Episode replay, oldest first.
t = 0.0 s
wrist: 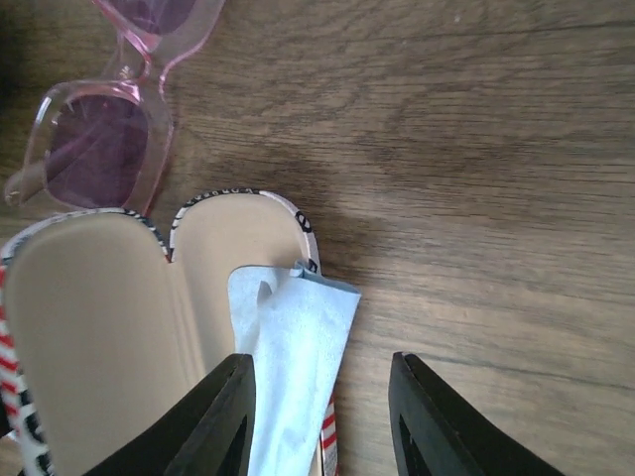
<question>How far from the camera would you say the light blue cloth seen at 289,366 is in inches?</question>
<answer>5.5 inches.</answer>
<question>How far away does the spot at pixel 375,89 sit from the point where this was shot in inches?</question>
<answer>5.2 inches.</answer>
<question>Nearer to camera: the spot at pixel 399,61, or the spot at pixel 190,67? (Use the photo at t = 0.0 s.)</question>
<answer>The spot at pixel 399,61.</answer>
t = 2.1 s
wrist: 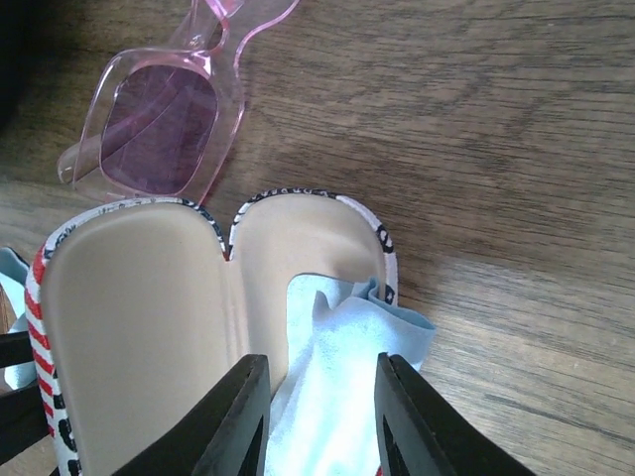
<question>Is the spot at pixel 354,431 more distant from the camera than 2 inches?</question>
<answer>Yes.</answer>
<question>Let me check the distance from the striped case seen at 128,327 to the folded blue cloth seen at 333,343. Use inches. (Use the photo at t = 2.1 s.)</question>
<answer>2.4 inches.</answer>
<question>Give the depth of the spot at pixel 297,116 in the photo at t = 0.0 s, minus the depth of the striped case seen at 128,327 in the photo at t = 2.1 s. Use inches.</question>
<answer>1.0 inches.</answer>
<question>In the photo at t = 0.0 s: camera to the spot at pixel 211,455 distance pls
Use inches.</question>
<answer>2.6 inches.</answer>
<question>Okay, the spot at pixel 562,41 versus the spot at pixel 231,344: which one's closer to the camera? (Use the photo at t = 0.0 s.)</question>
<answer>The spot at pixel 562,41.</answer>
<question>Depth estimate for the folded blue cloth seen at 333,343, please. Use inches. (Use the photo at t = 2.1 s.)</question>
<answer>4.4 inches.</answer>
